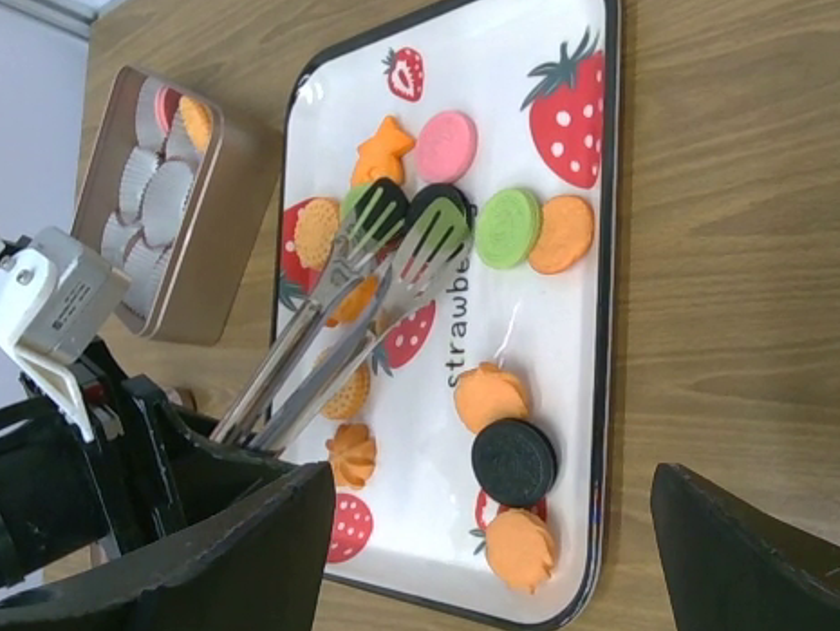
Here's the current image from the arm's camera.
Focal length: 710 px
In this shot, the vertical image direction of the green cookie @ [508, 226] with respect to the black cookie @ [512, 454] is up.
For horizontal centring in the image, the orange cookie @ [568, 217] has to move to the left.
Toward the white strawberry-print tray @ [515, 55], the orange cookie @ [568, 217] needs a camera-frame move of 2.6 cm left, 10.1 cm up and 3.9 cm forward.
